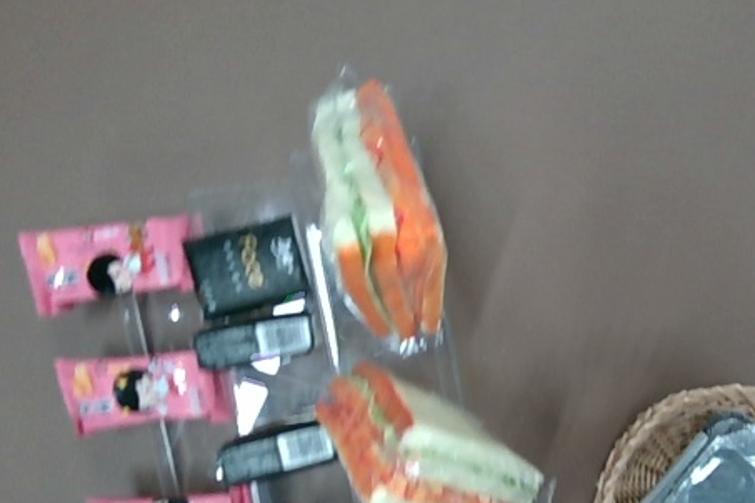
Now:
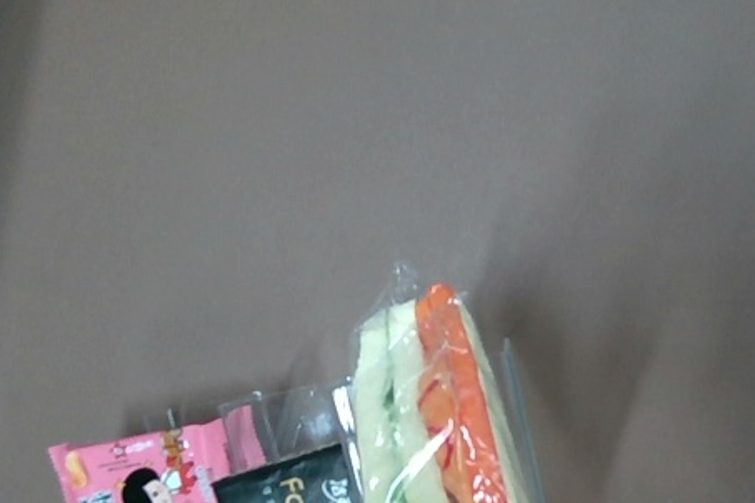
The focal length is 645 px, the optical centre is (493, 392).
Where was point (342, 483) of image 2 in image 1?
[287, 240]
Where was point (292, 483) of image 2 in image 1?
[248, 239]
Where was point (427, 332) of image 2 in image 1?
[364, 101]
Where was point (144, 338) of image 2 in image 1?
[101, 169]
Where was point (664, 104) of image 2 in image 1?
[531, 28]
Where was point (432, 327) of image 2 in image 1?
[368, 99]
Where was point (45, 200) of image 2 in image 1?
[15, 41]
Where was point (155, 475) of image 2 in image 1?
[118, 258]
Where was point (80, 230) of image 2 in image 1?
[48, 71]
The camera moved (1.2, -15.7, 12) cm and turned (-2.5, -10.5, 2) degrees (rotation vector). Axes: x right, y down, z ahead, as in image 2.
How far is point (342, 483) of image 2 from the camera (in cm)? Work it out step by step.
Same point in image 1: (287, 240)
Lens distortion: small
Without the rotation = (287, 240) rotated by (2.5, 10.5, -2) degrees = (404, 222)
Disparity in y = 222 - 483 = -261 px
Pixels from centre = 222 - 392 = -170 px
Depth = (focal length * move down - pixels from centre * move ahead) / disparity = (645 * (-15.7) - (-170) * 12) / (-261) = (-10126.5 - (-2040)) / (-261) = -8086.5 / (-261) = 31.0 cm
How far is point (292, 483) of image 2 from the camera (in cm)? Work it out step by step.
Same point in image 1: (248, 239)
Lens distortion: small
Without the rotation = (248, 239) rotated by (2.5, 10.5, -2) degrees = (369, 224)
Disparity in y = 224 - 483 = -259 px
Pixels from centre = 224 - 392 = -168 px
Depth = (focal length * move down - pixels from centre * move ahead) / disparity = (645 * (-15.7) - (-168) * 12) / (-259) = (-10126.5 - (-2016)) / (-259) = -8110.5 / (-259) = 31.3 cm
